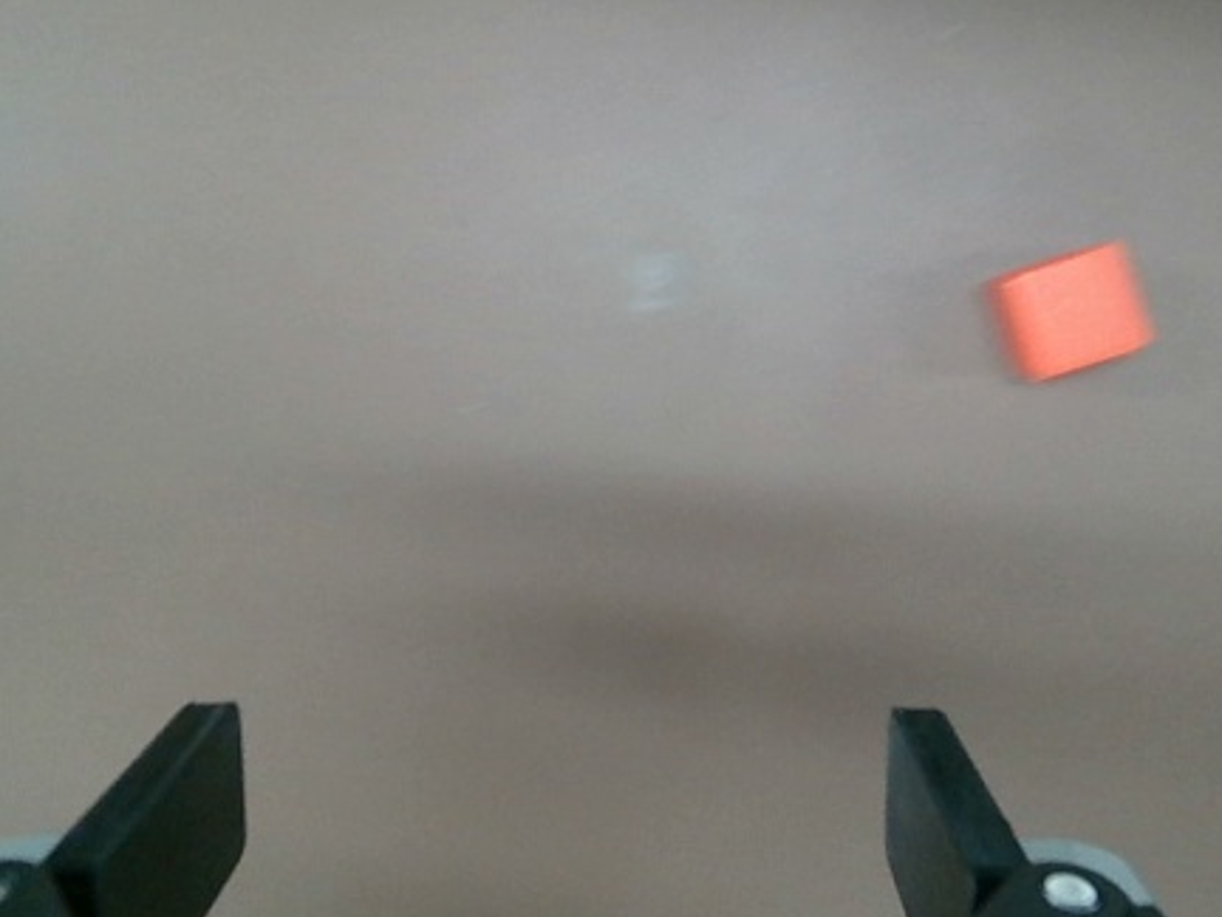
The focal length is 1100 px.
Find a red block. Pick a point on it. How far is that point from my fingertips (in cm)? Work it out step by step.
Where the fingertips would meet: pixel (568, 732), depth ≈ 16.4 cm
Red block: pixel (1070, 312), depth ≈ 49.7 cm
Ahead = object depth − fingertip depth = 49.7 − 16.4 = 33.3 cm
Right of the fingertips ≈ 20.7 cm
Down from the fingertips ≈ -6.5 cm
Total distance = √(ahead² + right² + down²) = √(33.3² + 20.7² + (-6.5)²) = 39.7 cm
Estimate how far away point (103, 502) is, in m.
0.586
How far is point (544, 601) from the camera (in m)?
0.563
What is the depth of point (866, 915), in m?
0.547
